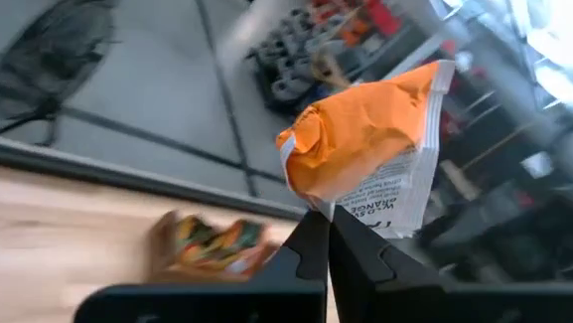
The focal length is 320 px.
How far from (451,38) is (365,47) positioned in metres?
1.64

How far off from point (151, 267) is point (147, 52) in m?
2.27

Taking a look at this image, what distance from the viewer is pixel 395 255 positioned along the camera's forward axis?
6.8cm

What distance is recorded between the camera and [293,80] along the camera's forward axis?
306.5 centimetres

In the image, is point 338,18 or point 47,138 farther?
point 338,18

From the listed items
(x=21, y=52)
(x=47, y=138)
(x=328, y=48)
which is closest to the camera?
(x=21, y=52)

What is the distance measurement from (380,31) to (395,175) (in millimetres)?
2991

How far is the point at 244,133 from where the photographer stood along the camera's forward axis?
8.462ft

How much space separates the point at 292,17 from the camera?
3.29 metres

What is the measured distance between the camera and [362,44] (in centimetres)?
280.1

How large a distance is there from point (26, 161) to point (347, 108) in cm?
41.8

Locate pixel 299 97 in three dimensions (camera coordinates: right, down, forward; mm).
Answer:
(133, -642, 3262)

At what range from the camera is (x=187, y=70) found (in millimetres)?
2563

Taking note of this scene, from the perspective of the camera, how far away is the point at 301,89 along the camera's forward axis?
3181 millimetres

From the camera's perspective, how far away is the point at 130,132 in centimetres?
172.0

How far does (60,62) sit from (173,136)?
32.13 inches

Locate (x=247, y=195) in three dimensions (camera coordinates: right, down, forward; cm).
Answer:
(-25.0, 22.0, 210.4)

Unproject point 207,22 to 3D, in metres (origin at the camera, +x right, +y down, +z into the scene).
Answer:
(-0.851, -1.494, 3.496)

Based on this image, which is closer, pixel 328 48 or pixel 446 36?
pixel 328 48

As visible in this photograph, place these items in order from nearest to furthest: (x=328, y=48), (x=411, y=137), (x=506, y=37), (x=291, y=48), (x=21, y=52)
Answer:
1. (x=411, y=137)
2. (x=21, y=52)
3. (x=328, y=48)
4. (x=291, y=48)
5. (x=506, y=37)

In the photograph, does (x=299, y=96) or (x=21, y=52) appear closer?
(x=21, y=52)

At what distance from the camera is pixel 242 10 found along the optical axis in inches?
184.47

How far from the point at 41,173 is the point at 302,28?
308.6 centimetres
